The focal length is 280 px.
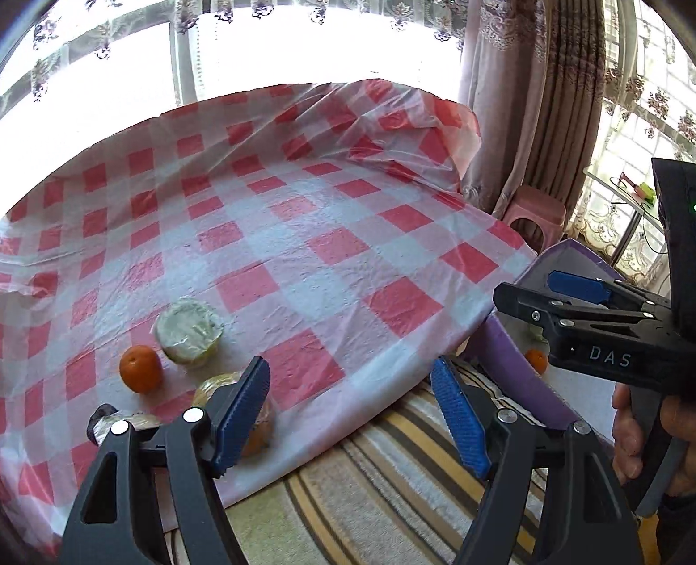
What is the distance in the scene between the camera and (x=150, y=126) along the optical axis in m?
0.395

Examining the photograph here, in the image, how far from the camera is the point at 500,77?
68.1 cm

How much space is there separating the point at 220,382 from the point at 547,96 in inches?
68.11

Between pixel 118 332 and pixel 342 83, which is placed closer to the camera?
pixel 118 332

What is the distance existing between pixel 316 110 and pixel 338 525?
2.093 feet

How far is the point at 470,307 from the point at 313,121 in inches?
19.42

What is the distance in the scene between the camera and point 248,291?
262mm

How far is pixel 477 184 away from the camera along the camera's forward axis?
41.23 inches

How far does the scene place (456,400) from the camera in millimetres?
80

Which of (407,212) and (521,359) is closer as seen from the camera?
(521,359)

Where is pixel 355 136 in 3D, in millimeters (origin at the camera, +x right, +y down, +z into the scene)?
(14, -289, 490)

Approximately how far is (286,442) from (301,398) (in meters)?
0.036

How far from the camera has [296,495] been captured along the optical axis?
0.130 m

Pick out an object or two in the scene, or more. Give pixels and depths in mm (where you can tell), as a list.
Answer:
- wrapped yellowish fruit [217, 383]
- red-and-white checked tablecloth [331, 245]: 316 mm
- orange [536, 359]: 287 mm
- wrapped green fruit [187, 330]: 188 mm

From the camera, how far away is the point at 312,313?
24.4 centimetres

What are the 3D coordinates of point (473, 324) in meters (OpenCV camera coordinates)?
(0.117, 0.038, 0.237)

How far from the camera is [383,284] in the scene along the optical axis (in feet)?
0.891
